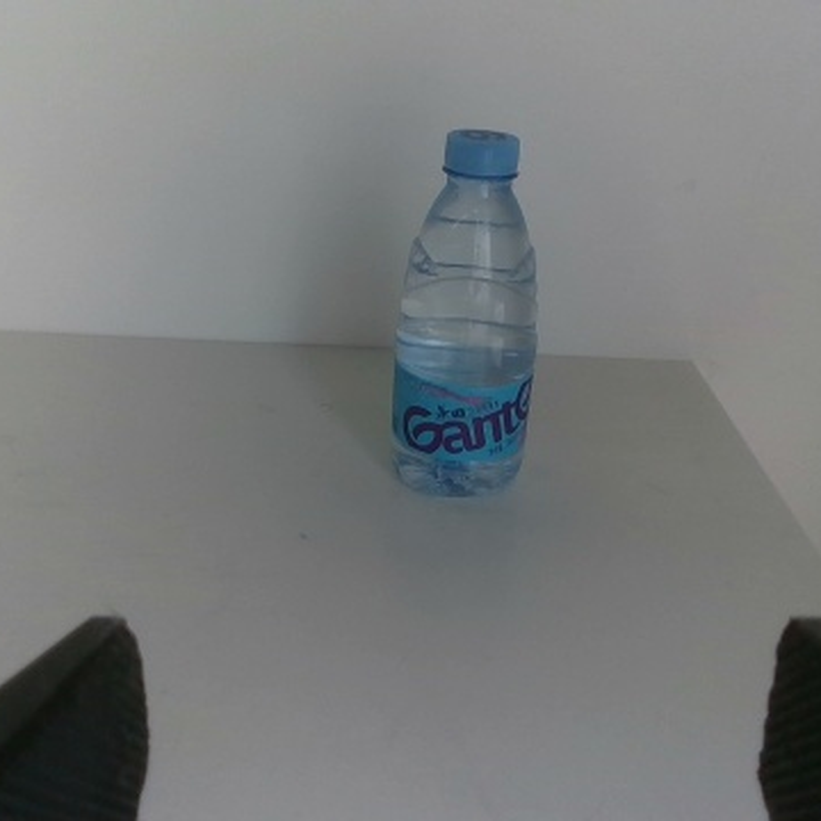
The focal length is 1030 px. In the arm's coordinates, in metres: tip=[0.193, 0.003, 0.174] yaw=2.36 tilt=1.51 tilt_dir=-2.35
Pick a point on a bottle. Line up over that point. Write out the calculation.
Bottle: pixel (466, 322)
Going straight down, the gripper lands: below the picture
Offset right in the picture ≈ 0.023 m
Offset up in the picture ≈ 0.352 m
Picture right, in the arm's axes = (cos(yaw), sin(yaw)) = (cos(2.36), sin(2.36)) = (-0.710, 0.704)
Picture up, in the arm's axes = (-sin(yaw), cos(yaw)) = (-0.704, -0.710)
Move = offset right * picture right + offset up * picture up = 0.023 * (-0.710, 0.704) + 0.352 * (-0.704, -0.710) = (-0.264, -0.234) m
New position = tip + move = (0.193, 0.003) + (-0.264, -0.234) = (-0.071, -0.231) m
Length of the move = sqrt((-0.264)^2 + (-0.234)^2) = 0.353 m
Lined up before moving (within 0.02 m)? 0.353 >= 0.02, so no
